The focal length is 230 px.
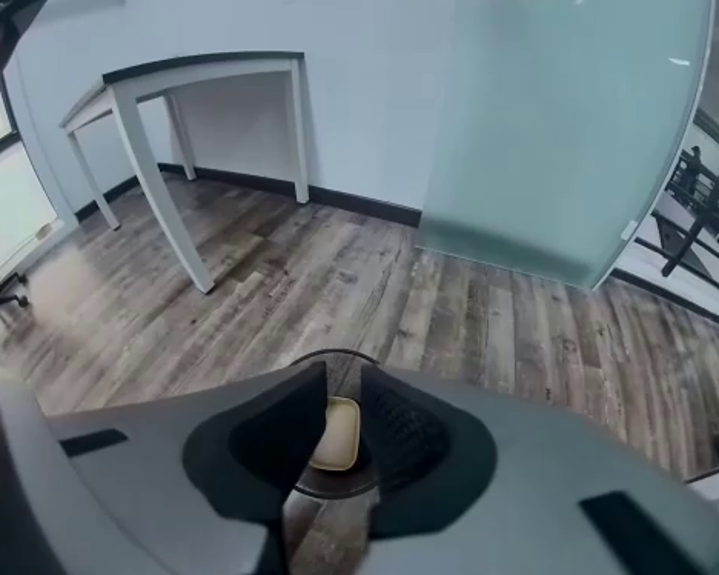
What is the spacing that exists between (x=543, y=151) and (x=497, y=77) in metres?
0.313

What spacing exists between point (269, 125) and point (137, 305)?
1.139 m

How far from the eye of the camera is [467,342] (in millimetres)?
795

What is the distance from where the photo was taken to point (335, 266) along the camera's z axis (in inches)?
39.32

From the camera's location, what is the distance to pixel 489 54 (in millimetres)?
480

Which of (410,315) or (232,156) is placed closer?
(410,315)

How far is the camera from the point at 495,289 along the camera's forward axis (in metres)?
0.945

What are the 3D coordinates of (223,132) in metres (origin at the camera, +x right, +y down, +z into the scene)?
(-0.888, -0.987, 1.159)

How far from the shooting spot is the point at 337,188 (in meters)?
1.215

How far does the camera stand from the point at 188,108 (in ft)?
3.542

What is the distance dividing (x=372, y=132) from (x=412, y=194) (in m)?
0.357

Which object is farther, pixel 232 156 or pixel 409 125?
pixel 232 156

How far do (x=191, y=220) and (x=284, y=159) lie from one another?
2.283 ft

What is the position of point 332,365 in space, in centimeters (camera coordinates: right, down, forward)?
(-8.2, 24.8, 73.4)

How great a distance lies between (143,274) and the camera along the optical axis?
0.878 metres

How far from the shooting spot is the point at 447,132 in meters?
0.717

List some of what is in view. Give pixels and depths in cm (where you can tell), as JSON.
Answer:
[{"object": "container", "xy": [335, 437]}, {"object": "bin", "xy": [326, 355], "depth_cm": 75.0}]

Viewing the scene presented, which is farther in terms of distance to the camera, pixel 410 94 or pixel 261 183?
pixel 261 183
